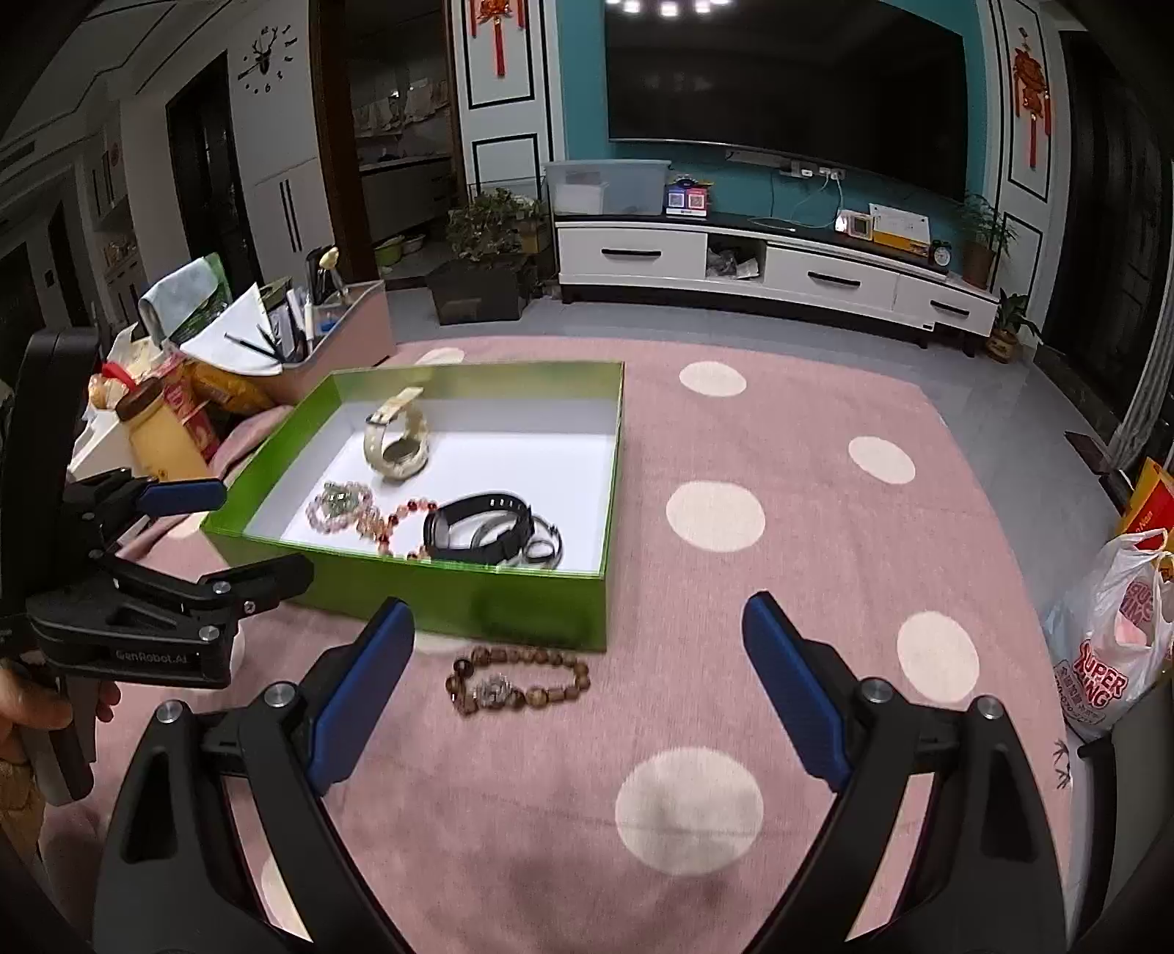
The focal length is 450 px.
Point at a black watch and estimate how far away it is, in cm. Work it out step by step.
Pixel: (503, 548)
Opposite edges: (423, 529), (534, 529)
Apparent span = 534 − 423 = 111 px
Actual span ≈ 7.1 cm
Depth = focal length × actual span / apparent span = 450 × 7.1 / 111 = 28.8 cm
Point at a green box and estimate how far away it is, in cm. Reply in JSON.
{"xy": [544, 607], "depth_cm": 21.3}
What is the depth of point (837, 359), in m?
1.435
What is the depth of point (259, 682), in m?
0.218
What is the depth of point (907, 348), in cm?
153.2
